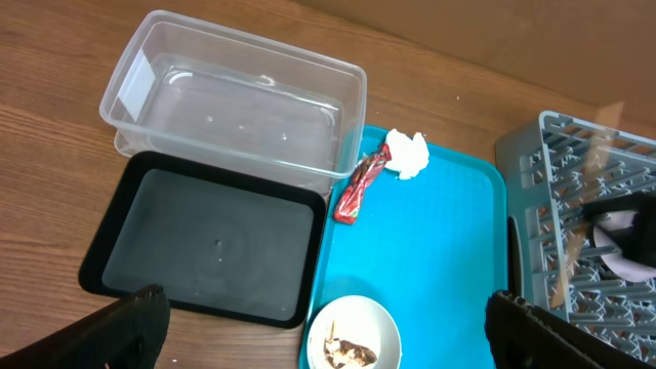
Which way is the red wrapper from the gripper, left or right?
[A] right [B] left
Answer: A
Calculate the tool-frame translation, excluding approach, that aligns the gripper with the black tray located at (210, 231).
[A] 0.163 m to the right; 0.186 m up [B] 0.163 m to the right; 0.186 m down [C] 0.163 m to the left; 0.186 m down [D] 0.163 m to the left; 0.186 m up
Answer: C
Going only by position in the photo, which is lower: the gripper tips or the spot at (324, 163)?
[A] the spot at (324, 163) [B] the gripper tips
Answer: B
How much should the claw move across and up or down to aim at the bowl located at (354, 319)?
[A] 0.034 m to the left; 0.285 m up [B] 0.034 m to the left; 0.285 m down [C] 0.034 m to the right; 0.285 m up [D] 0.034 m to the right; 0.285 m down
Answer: D
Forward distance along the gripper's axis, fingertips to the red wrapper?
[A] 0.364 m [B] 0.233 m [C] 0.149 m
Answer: A
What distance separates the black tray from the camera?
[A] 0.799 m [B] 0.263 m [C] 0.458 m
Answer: C
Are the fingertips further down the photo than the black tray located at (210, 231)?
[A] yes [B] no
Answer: A
